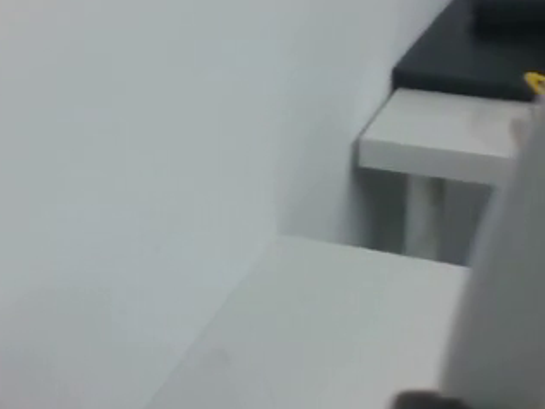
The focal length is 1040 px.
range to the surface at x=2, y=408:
0.58 m
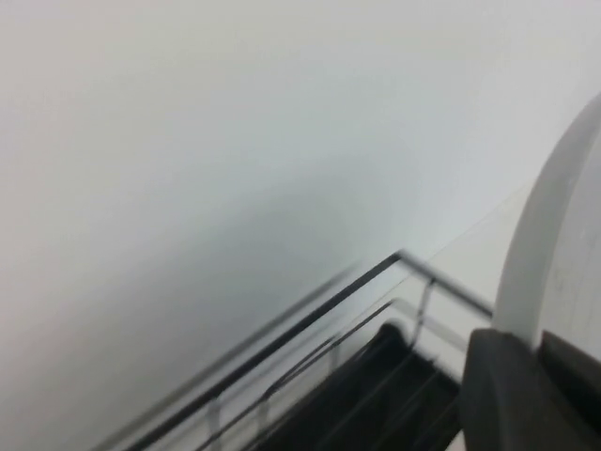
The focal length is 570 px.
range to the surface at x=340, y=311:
0.49 m
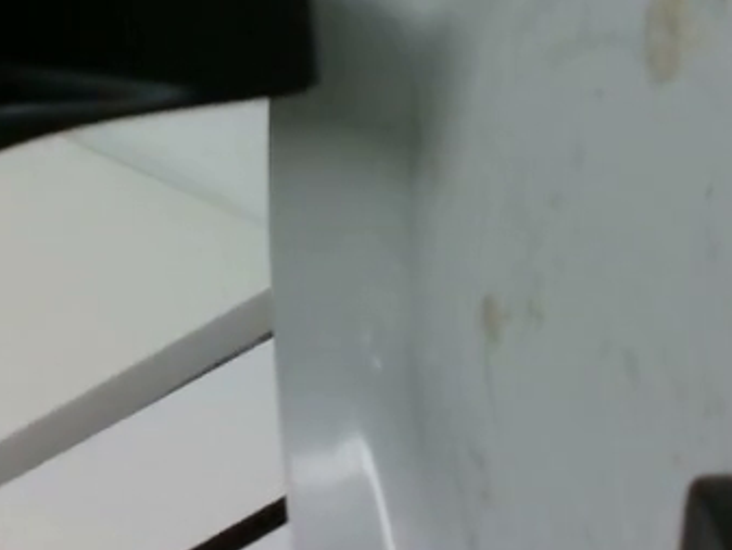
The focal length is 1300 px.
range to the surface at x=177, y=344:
0.79 m
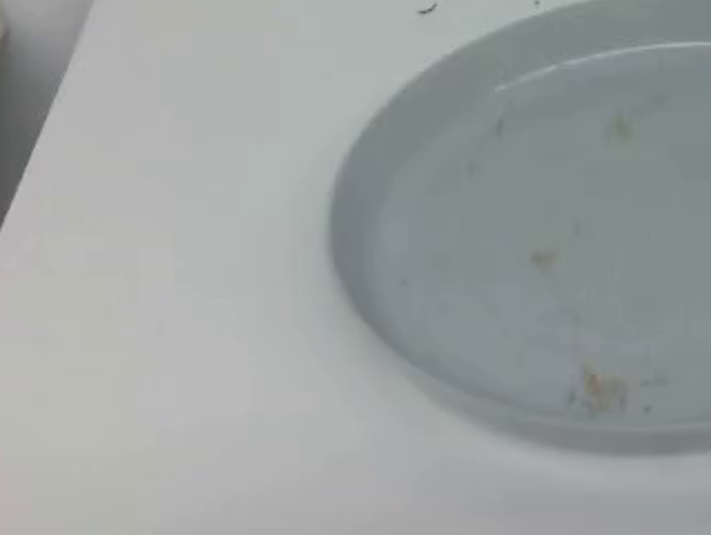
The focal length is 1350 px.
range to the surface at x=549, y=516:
0.32 m
